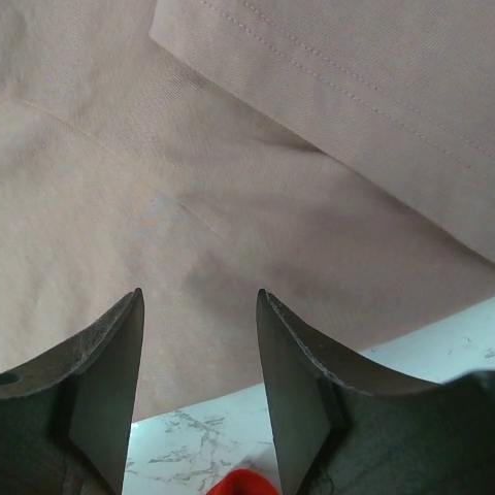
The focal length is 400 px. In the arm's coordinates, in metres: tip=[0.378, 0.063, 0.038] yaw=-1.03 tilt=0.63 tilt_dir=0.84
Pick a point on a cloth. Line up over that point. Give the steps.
Cloth: at (326, 154)
Going straight down, the gripper lands at: (212, 281)
Offset right in the picture ≈ 0.044 m
Offset up in the picture ≈ 0.053 m
Picture right, in the arm's axes = (cos(yaw), sin(yaw)) = (cos(-1.03), sin(-1.03)) = (0.515, -0.857)
Picture up, in the arm's axes = (-sin(yaw), cos(yaw)) = (0.857, 0.515)
Move = offset right · picture right + offset up · picture up = 0.044 · (0.515, -0.857) + 0.053 · (0.857, 0.515) = (0.068, -0.010) m
Goal = tip + move = (0.378, 0.063) + (0.068, -0.010) = (0.446, 0.053) m
Distance to move = √(0.068² + (-0.010)²) = 0.069 m
Lined up before moving (within 0.02 m)? 0.069 ≥ 0.02, so no
